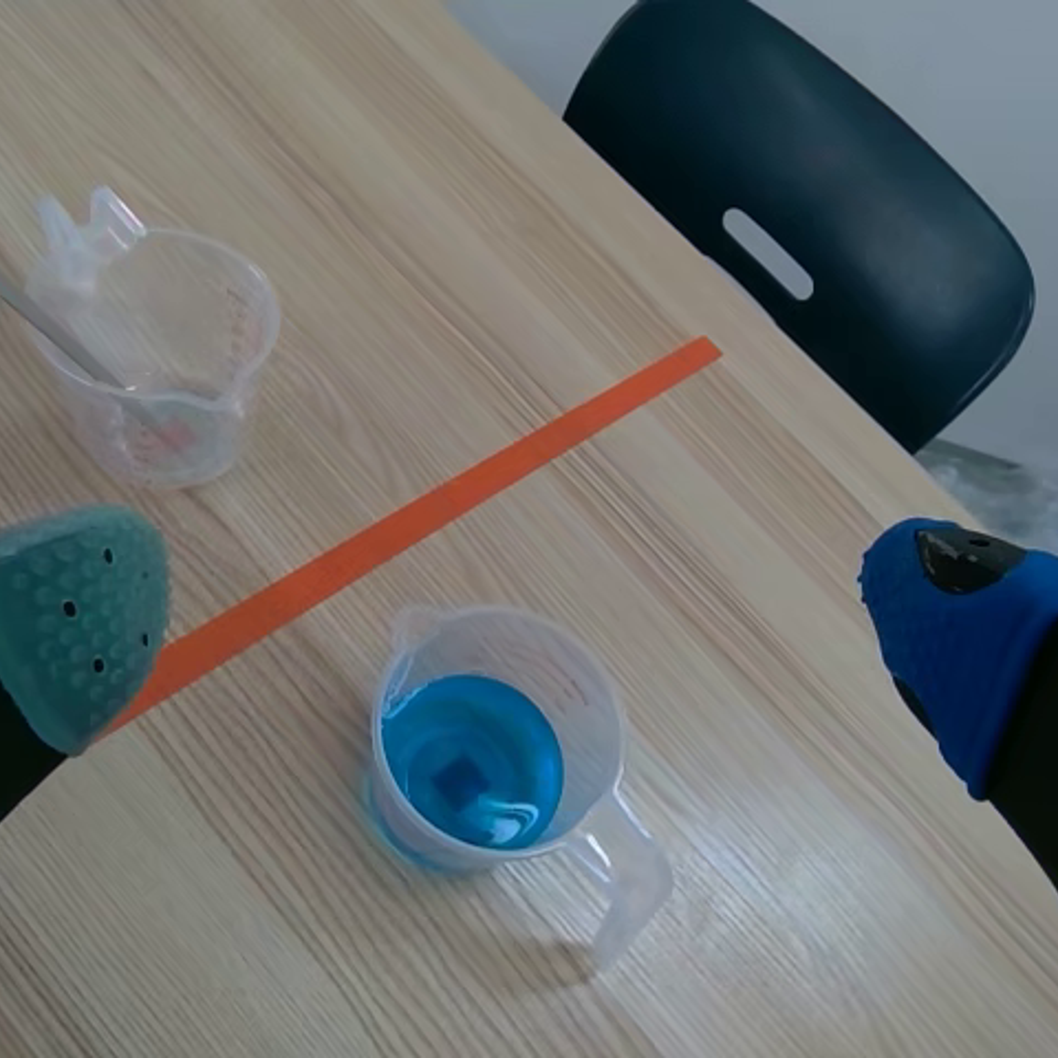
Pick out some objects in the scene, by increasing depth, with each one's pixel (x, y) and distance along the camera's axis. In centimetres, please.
1. measuring cup: [530, 653]; 34.7 cm
2. orange tape strip: [270, 609]; 39.0 cm
3. measuring cup: [184, 325]; 42.4 cm
4. dark blue chair: [708, 109]; 72.8 cm

